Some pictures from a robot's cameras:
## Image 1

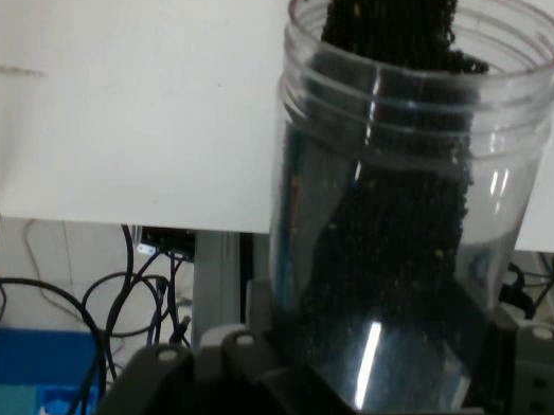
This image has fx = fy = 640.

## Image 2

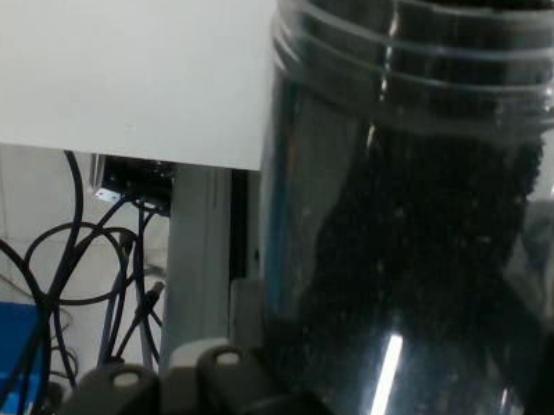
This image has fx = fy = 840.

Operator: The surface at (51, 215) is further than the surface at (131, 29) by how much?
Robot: 1020 mm
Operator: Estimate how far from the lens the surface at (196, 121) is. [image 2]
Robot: 423 mm
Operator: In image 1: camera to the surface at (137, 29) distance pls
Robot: 312 mm
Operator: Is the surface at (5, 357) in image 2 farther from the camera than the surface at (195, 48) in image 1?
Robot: yes
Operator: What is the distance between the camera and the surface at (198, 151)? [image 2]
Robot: 441 mm
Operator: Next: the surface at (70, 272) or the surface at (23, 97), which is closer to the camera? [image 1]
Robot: the surface at (23, 97)
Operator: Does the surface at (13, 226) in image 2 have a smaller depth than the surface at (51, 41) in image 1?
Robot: no
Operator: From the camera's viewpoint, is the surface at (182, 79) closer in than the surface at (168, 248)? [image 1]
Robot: yes
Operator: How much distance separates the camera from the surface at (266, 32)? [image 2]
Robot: 374 mm
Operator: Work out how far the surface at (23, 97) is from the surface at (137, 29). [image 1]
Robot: 77 mm
